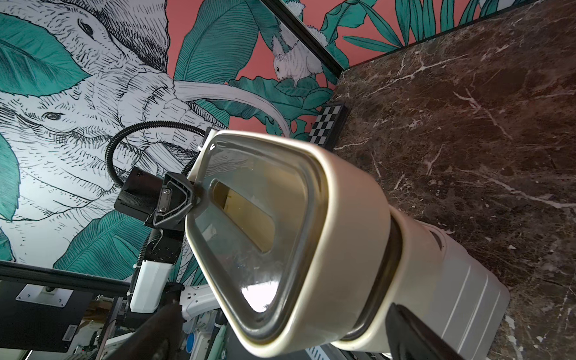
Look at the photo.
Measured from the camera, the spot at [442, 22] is 59 centimetres away.
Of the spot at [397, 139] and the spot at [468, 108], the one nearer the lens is the spot at [468, 108].
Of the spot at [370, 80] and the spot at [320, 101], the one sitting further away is the spot at [320, 101].
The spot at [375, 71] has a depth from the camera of 75 centimetres.
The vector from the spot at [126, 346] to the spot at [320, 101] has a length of 97 centimetres.
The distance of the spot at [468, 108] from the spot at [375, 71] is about 35 centimetres.
